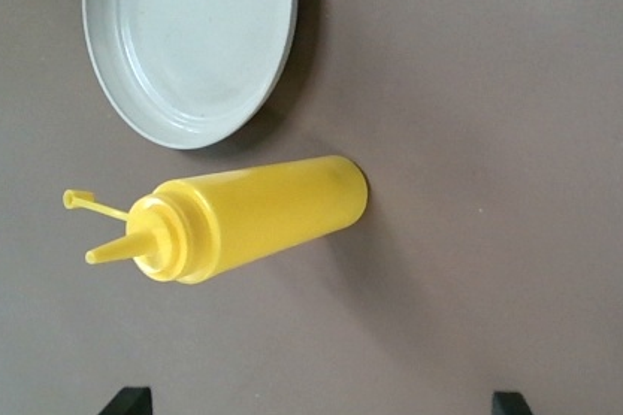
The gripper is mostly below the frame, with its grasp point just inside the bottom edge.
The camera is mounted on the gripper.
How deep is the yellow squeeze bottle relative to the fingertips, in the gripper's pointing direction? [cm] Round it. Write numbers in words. nine centimetres
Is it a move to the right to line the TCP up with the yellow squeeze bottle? no
